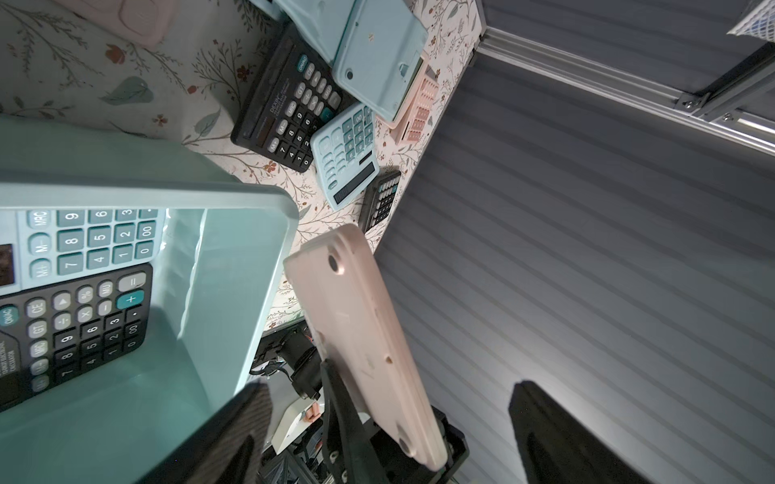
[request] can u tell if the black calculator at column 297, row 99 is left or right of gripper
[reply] Left.
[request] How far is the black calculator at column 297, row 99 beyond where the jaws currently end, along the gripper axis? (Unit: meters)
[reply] Around 0.280 meters.
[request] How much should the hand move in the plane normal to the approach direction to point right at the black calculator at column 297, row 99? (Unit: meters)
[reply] Left 0.101 meters / up 0.083 meters.
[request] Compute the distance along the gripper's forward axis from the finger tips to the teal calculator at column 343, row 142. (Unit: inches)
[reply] Around 13.5 inches.
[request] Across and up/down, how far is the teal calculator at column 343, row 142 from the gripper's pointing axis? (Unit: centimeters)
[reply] Left 6.1 centimeters / up 3.2 centimeters.
